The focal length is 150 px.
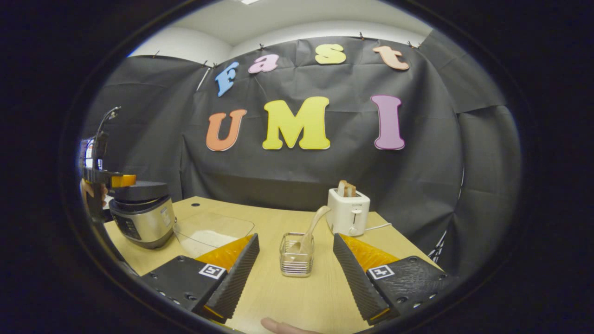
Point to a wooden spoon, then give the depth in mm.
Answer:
(312, 224), 342 mm

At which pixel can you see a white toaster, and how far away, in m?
(347, 211), 0.454 m

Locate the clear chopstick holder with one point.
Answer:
(297,255)

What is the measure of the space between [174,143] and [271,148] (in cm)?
82.3

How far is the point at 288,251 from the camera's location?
0.30 metres

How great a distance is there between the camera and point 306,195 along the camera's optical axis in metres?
0.73

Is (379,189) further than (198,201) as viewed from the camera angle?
No

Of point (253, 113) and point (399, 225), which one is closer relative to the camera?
point (399, 225)

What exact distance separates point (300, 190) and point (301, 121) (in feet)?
1.29

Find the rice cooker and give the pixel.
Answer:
(141, 215)

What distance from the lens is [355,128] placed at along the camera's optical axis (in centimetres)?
61.8

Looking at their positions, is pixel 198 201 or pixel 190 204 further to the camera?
pixel 198 201

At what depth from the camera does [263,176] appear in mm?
773

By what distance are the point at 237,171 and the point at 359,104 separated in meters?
0.77

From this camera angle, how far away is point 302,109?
0.70m

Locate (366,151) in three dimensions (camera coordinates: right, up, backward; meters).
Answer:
(0.307, 0.095, -0.617)

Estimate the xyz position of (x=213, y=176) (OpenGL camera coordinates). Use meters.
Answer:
(-0.553, -0.041, -0.862)

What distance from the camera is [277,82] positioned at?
2.433 ft

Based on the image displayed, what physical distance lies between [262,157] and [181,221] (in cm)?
55.3

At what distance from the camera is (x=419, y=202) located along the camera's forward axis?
21.50 inches

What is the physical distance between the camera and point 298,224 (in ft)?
1.94

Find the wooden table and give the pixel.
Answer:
[287, 296]
